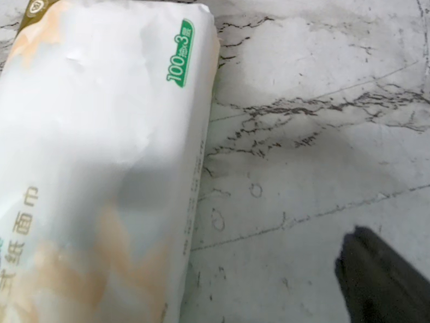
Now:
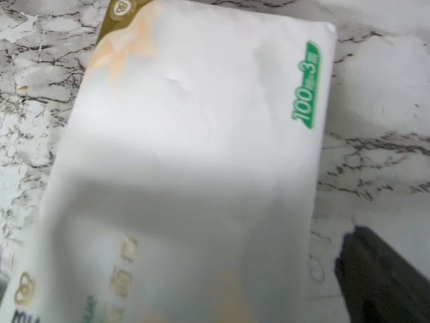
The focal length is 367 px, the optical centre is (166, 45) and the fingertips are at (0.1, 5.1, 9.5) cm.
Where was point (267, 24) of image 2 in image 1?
[152, 9]
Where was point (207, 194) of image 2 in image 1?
[95, 146]
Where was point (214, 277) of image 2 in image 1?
[98, 209]
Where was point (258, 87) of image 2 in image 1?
[141, 58]
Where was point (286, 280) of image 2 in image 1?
[157, 206]
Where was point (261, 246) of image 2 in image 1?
[136, 182]
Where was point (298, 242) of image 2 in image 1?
[169, 179]
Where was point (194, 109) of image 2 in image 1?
[89, 80]
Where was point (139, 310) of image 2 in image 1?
[37, 242]
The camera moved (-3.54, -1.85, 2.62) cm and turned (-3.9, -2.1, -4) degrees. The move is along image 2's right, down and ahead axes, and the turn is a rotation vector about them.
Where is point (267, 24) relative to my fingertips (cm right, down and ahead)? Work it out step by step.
Match in image 1: (152, 9)
Lens distortion: small
With the camera's turn undone = (152, 9) rotated by (3.9, 2.1, 4) degrees = (169, -17)
Disparity in x = 169 - 267 = -98 px
Pixels from centre = 169 - 166 = 3 px
Depth = (focal length * move right - pixels from centre * move ahead) / disparity = (367 * (-3.54) - 3 * 2.62) / (-98) = (-1299.18 - 7.86) / (-98) = -1307.04 / (-98) = 13.3 cm
Right of the camera = (x - centre x) * depth / focal length = (267 - 166) * 13.3 / 367 = 3.7 cm
Down from the camera = (y - centre y) * depth / focal length = (24 - 45) * 13.3 / 367 = -0.8 cm
Offset = (right, down, depth) - fingertips = (3.7, -0.8, 13.3) - (0.1, 5.1, 9.5) = (3.6, -5.9, 3.8) cm
If I closed now, would that point be between the fingertips? no
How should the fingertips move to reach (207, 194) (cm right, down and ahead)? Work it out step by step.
Match in image 1: (95, 146)
Lens distortion: small
With the camera's turn undone = (95, 146) rotated by (3.9, 2.1, 4) degrees = (104, 114)
Disparity in x = 104 - 207 = -103 px
Pixels from centre = 104 - 166 = -62 px
Depth = (focal length * move right - pixels from centre * move ahead) / disparity = (367 * (-3.54) - (-62) * 2.62) / (-103) = (-1299.18 - (-162.44)) / (-103) = -1136.74 / (-103) = 11.0 cm
Right of the camera ≈ 1.2 cm
Down from the camera ≈ 4.2 cm
Offset = (right, down, depth) - fingertips = (1.2, 4.2, 11.0) - (0.1, 5.1, 9.5) = (1.1, -0.9, 1.5) cm
If I closed now, would that point be between the fingertips? no
